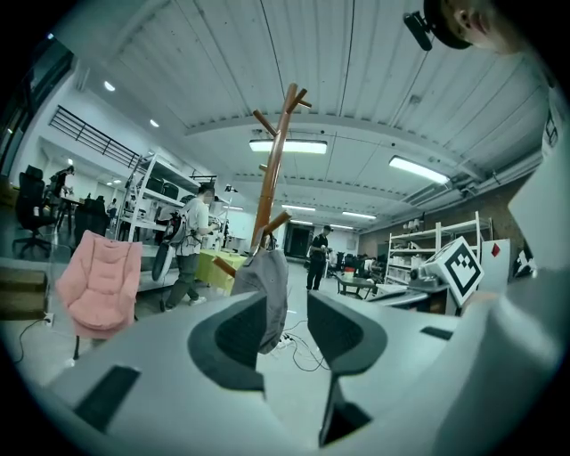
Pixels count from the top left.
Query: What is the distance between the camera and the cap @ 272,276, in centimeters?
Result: 21.6cm.
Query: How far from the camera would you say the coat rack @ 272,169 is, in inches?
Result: The camera is 12.3in from the coat rack @ 272,169.
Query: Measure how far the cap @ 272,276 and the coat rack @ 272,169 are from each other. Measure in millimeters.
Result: Just about 246mm.
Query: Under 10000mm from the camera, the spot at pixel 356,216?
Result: yep
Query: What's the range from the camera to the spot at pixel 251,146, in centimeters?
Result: Maybe 180.2cm.
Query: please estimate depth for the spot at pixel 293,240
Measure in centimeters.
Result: About 507.7cm.
